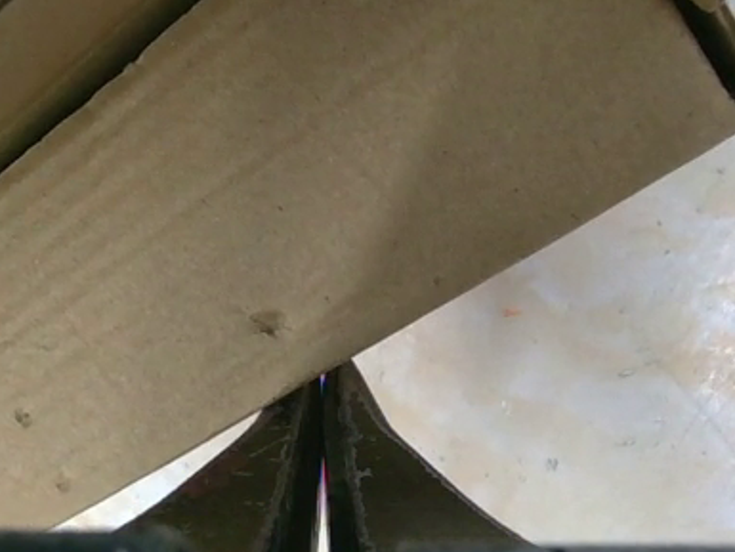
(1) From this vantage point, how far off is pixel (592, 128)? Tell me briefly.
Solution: Its depth is about 81 mm.
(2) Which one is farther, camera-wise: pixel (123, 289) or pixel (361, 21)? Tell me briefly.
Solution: Pixel (123, 289).
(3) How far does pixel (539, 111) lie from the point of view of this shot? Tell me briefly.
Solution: Somewhere near 82 mm.
